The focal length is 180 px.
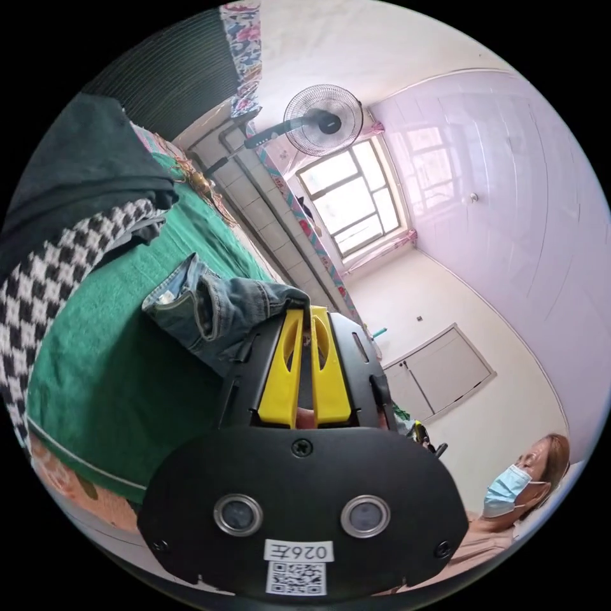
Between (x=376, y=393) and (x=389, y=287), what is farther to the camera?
(x=389, y=287)

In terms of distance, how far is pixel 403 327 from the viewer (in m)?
2.975

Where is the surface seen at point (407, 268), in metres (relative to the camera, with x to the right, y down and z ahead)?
(2.308, -0.990, 3.691)

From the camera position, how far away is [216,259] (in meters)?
0.448

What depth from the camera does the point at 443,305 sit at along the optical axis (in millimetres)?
2751

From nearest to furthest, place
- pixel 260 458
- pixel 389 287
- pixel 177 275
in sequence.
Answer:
pixel 260 458, pixel 177 275, pixel 389 287

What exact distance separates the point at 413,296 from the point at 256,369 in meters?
3.806

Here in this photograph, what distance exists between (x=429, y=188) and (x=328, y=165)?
189.5 cm

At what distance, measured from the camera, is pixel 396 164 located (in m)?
2.593

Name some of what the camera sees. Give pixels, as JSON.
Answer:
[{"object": "blue jeans", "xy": [210, 309]}, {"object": "green bed cover", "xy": [114, 369]}]

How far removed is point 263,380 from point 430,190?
380.8cm

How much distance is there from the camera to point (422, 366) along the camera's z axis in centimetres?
240.7

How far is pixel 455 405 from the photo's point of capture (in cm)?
180.5

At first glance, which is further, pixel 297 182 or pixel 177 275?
pixel 297 182

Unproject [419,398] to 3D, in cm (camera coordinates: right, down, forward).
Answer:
(164.9, 128.6, 216.1)

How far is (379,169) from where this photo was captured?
2789mm

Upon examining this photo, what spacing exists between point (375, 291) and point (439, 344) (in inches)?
70.32

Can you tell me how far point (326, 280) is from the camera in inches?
68.32
